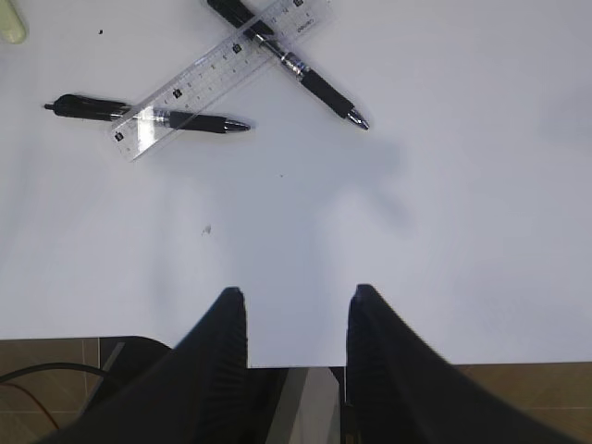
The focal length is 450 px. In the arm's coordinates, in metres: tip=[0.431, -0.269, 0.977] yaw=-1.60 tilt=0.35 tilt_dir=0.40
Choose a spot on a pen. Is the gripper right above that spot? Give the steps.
Pen: pixel (70, 105)
Spot straight below the gripper: (329, 211)
Offset right in the image ≈ -0.179 m
Offset up in the image ≈ 0.072 m
Image right, in the arm's axes = (cos(yaw), sin(yaw)) = (cos(-1.60), sin(-1.60)) = (-0.029, -1.000)
Image up, in the arm's axes = (-sin(yaw), cos(yaw)) = (1.000, -0.029)
Move = offset right * image right + offset up * image up = -0.179 * (-0.029, -1.000) + 0.072 * (1.000, -0.029) = (0.077, 0.177) m
Target = tip + move = (0.431, -0.269) + (0.077, 0.177) = (0.508, -0.092) m
Length of the move = sqrt(0.077^2 + 0.177^2) = 0.193 m
Lined up (within 0.02 m)? 0.193 >= 0.02, so no
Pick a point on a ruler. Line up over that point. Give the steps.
Ruler: pixel (237, 57)
Spot straight below the gripper: (329, 211)
Offset right in the image ≈ -0.061 m
Offset up in the image ≈ 0.101 m
Image right, in the arm's axes = (cos(yaw), sin(yaw)) = (cos(-1.60), sin(-1.60)) = (-0.029, -1.000)
Image up, in the arm's axes = (-sin(yaw), cos(yaw)) = (1.000, -0.029)
Move = offset right * image right + offset up * image up = -0.061 * (-0.029, -1.000) + 0.101 * (1.000, -0.029) = (0.103, 0.058) m
Target = tip + move = (0.431, -0.269) + (0.103, 0.058) = (0.534, -0.211) m
Length of the move = sqrt(0.103^2 + 0.058^2) = 0.118 m
Lined up before moving (within 0.02 m)? 0.118 >= 0.02, so no
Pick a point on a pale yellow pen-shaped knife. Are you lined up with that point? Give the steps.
Pale yellow pen-shaped knife: pixel (13, 31)
Spot straight below the gripper: (329, 211)
Offset right in the image ≈ -0.226 m
Offset up in the image ≈ 0.125 m
Image right, in the arm's axes = (cos(yaw), sin(yaw)) = (cos(-1.60), sin(-1.60)) = (-0.029, -1.000)
Image up, in the arm's axes = (-sin(yaw), cos(yaw)) = (1.000, -0.029)
Move = offset right * image right + offset up * image up = -0.226 * (-0.029, -1.000) + 0.125 * (1.000, -0.029) = (0.132, 0.222) m
Target = tip + move = (0.431, -0.269) + (0.132, 0.222) = (0.563, -0.047) m
Length of the move = sqrt(0.132^2 + 0.222^2) = 0.258 m
Lined up (within 0.02 m)? 0.258 >= 0.02, so no
